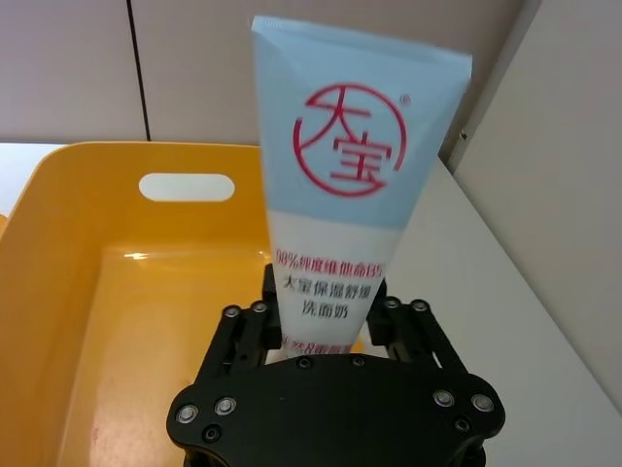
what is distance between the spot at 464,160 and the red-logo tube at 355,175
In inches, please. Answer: 20.1 inches
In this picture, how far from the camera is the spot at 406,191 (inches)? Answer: 3.9 inches
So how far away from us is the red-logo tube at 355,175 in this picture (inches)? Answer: 3.7 inches
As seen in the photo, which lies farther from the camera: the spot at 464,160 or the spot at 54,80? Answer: The spot at 464,160
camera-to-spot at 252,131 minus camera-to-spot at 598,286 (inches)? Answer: 5.8 inches
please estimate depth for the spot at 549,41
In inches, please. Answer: 15.7 inches
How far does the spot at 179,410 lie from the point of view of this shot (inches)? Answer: 4.2 inches
